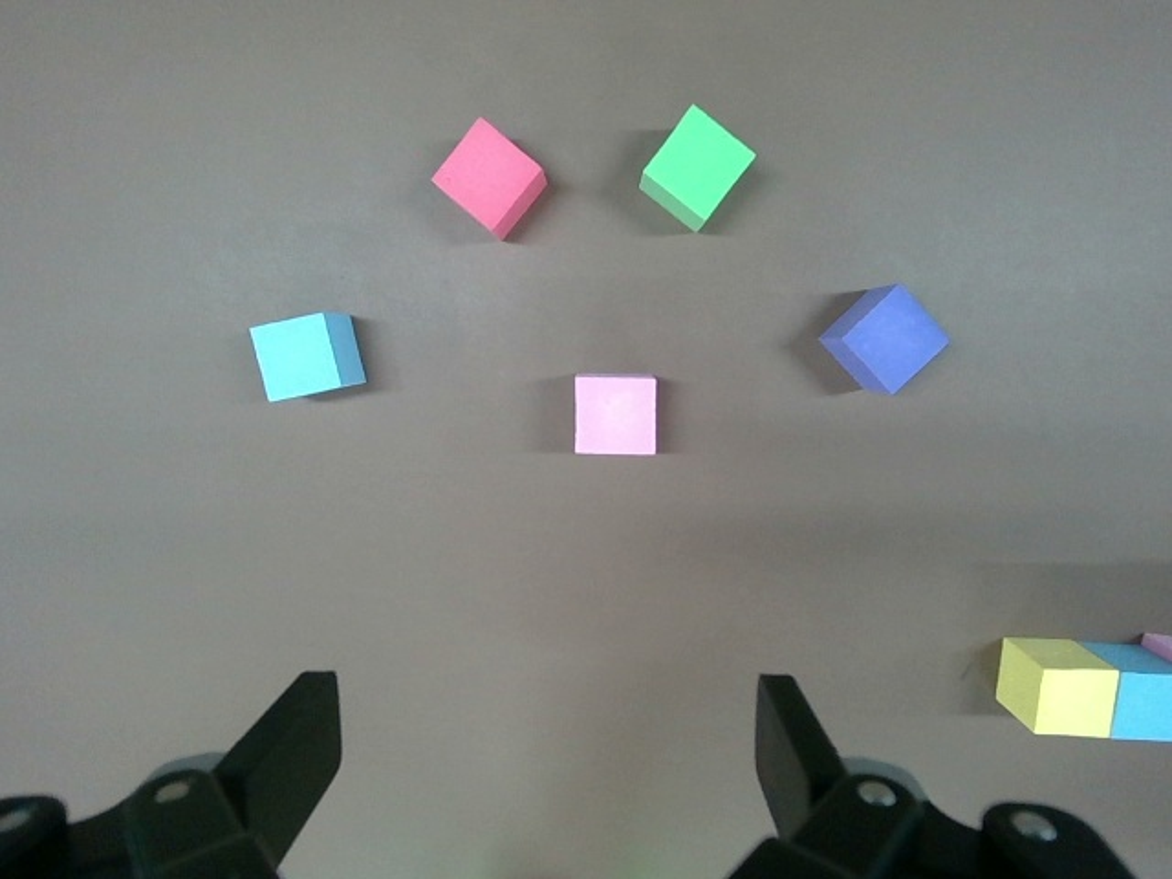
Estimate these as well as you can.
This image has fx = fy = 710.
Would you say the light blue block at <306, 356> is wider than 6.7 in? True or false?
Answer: false
